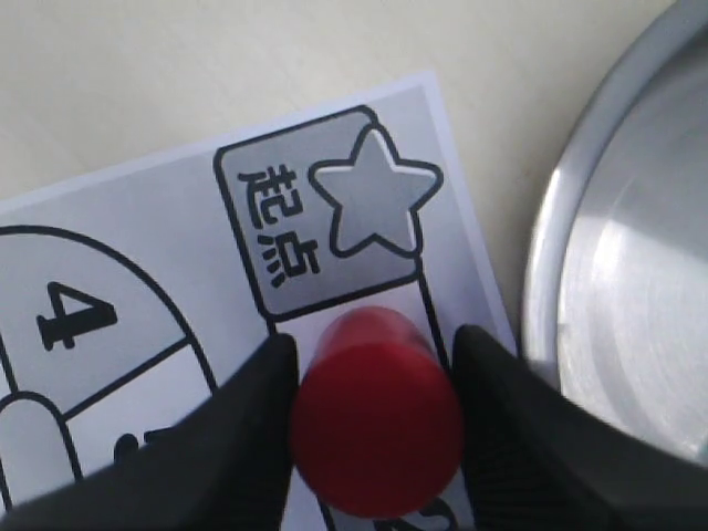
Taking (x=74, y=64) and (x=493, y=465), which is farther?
(x=74, y=64)

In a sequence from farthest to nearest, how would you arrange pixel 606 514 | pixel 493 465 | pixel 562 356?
1. pixel 562 356
2. pixel 493 465
3. pixel 606 514

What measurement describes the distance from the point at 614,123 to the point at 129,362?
0.140m

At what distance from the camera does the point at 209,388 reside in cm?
15.8

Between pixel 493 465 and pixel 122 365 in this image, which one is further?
pixel 122 365

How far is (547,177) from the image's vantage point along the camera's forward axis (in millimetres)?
156

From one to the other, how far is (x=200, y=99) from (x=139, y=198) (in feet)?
0.110

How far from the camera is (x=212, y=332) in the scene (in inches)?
6.23

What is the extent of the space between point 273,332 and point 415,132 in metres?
0.071

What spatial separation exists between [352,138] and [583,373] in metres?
0.093

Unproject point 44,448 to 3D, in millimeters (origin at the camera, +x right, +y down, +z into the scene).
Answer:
(-89, 59, 159)

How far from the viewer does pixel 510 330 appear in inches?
6.12

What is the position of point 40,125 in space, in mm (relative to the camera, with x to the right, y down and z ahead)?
(-90, -34, 158)

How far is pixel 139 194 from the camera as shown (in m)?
0.158

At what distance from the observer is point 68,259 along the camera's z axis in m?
0.158

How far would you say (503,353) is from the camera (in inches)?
3.99

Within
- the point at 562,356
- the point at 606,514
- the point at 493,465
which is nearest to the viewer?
the point at 606,514

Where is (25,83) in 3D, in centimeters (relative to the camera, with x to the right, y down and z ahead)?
(-9.4, -4.6, 15.8)

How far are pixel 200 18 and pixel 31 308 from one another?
9.6 centimetres

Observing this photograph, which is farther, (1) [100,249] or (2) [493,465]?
(1) [100,249]

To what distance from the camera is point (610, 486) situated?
5.9cm

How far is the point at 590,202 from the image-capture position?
15.1 centimetres

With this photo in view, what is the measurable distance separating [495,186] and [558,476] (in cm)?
10.5
